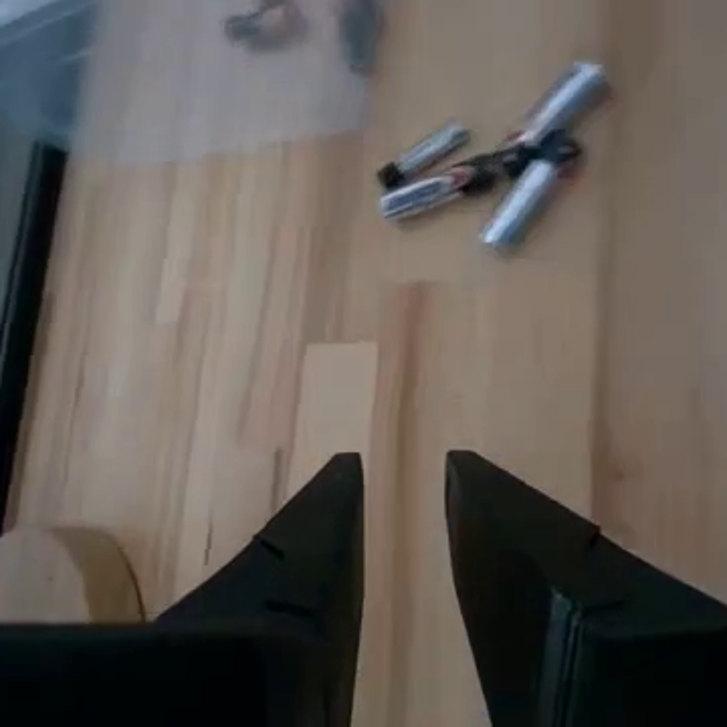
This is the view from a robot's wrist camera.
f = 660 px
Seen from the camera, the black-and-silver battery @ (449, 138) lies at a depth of 282 millimetres.
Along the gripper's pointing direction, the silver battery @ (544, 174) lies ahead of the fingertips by 162 millimetres.
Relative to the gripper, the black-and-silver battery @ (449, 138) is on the right.
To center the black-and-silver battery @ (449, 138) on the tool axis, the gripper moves 38 millimetres right and 53 millimetres up.
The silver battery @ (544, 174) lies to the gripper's right.
